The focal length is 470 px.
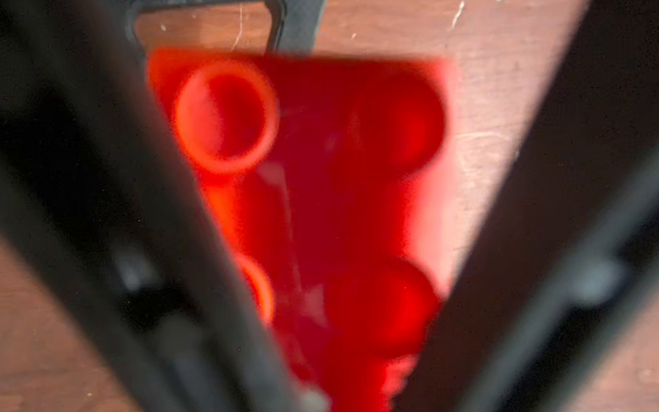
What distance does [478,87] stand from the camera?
205 millimetres

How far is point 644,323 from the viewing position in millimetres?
213

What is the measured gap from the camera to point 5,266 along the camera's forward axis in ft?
0.52

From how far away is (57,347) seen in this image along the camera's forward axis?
0.16 meters
